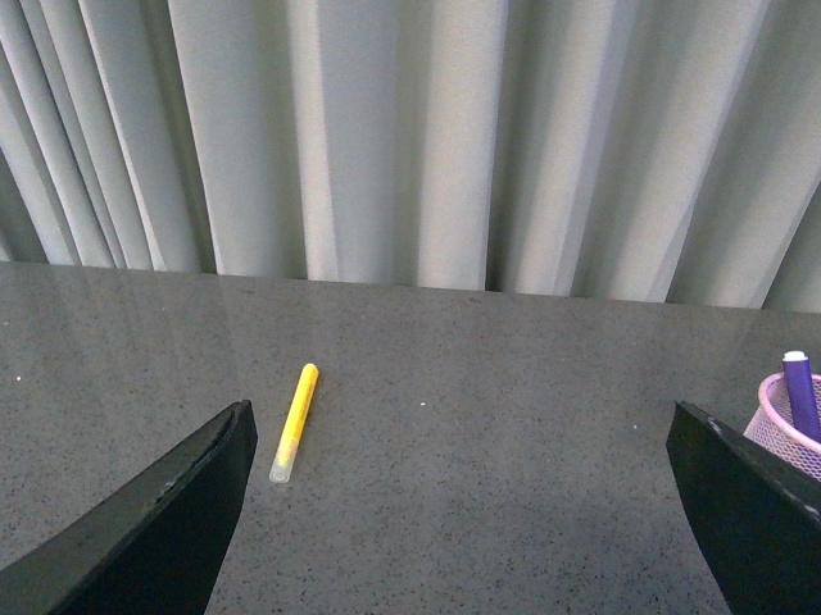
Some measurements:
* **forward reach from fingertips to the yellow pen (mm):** 230
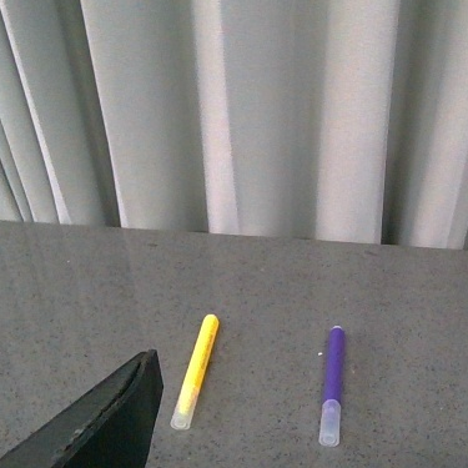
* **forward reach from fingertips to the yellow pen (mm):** 220
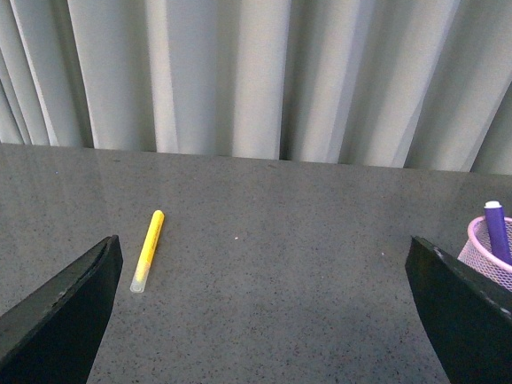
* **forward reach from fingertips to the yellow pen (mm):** 234
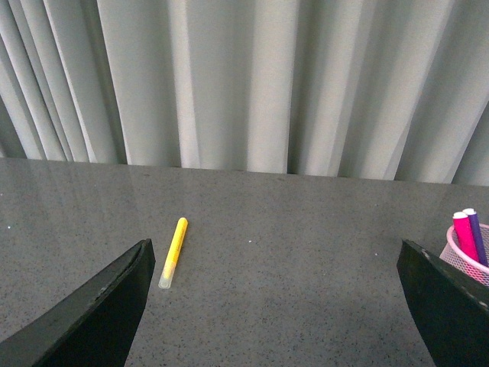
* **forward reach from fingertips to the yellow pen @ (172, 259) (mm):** 240
